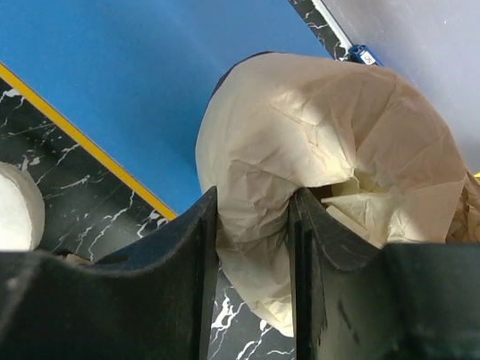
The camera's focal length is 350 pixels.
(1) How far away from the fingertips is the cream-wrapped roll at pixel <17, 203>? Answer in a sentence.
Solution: The gap is 19.7 cm.
